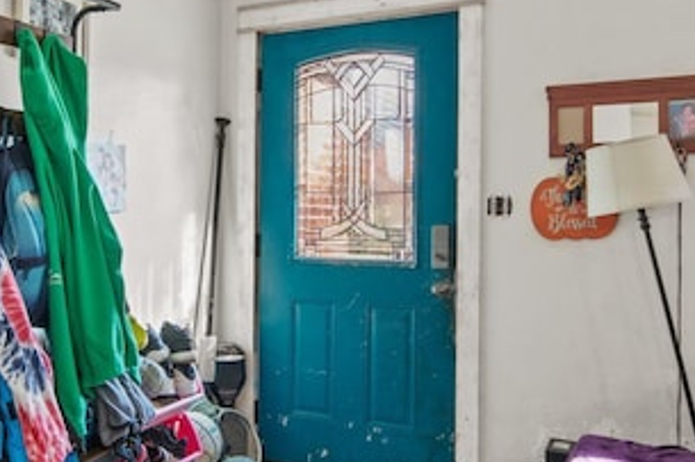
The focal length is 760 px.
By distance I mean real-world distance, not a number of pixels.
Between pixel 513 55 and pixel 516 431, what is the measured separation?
1.68m

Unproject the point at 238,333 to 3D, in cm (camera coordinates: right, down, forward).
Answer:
(-59, 54, 399)

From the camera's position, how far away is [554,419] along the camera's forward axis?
3.54 meters

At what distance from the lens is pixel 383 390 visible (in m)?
3.80

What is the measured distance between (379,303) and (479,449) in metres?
0.80

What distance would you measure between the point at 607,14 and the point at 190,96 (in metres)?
1.90

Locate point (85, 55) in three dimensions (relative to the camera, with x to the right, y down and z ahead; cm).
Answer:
(-106, -71, 293)

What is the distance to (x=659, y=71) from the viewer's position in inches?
133

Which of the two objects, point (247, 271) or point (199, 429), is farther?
point (247, 271)

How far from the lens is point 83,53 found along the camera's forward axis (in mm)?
2917

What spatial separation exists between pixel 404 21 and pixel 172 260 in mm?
1607

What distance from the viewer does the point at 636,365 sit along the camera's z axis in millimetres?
3422

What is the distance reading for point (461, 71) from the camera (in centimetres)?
362

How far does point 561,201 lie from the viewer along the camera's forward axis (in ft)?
11.4

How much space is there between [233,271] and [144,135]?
958mm

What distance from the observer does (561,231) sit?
349cm

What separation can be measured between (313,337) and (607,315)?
4.41 ft

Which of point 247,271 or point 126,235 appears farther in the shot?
point 247,271

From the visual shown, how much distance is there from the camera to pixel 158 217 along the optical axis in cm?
349

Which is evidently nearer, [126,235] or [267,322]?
[126,235]

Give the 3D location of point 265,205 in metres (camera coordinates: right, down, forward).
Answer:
(-0.44, -0.13, 3.98)
